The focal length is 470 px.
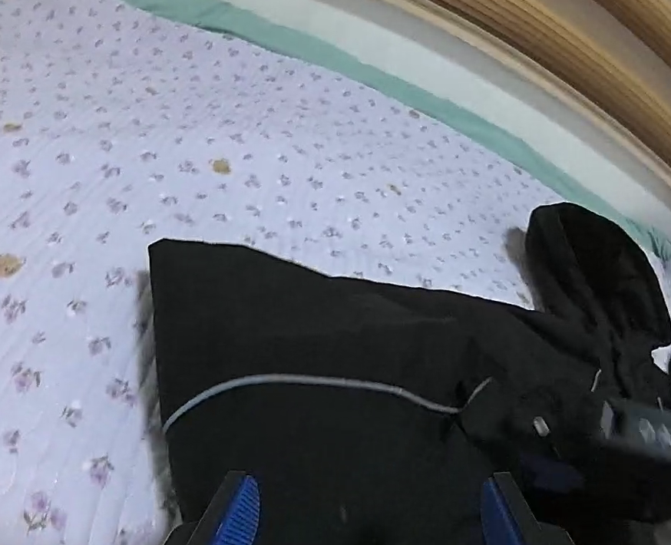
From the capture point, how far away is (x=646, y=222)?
1.008 metres

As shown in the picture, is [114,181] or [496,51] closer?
[114,181]

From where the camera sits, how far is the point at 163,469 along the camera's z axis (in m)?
0.197

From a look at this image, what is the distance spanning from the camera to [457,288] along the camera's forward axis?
1.465 ft

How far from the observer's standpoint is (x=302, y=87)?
0.684 metres

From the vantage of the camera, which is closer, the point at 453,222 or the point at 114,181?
the point at 114,181

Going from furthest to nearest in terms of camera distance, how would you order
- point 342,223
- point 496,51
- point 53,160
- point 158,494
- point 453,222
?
point 496,51 > point 453,222 > point 342,223 > point 53,160 > point 158,494

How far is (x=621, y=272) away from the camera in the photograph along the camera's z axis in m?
0.578

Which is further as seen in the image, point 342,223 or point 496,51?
point 496,51

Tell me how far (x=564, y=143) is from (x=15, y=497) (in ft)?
3.459

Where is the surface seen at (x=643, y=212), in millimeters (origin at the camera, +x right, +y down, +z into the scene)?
(747, -180, 995)

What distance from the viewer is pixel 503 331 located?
398 millimetres

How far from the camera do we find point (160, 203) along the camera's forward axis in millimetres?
346

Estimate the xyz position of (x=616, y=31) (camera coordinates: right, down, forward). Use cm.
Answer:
(53.2, -51.0, 74.2)

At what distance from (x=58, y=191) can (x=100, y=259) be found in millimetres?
82

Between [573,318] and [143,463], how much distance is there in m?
0.454

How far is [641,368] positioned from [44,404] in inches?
23.67

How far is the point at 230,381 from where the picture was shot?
0.696 ft

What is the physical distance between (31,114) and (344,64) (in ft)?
1.814

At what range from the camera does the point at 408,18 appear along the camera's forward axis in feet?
2.572

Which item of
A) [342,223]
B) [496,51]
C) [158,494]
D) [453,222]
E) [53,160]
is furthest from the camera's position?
[496,51]

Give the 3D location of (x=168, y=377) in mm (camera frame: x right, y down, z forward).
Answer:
(-78, 46, 209)

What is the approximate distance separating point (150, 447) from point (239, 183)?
0.879 feet
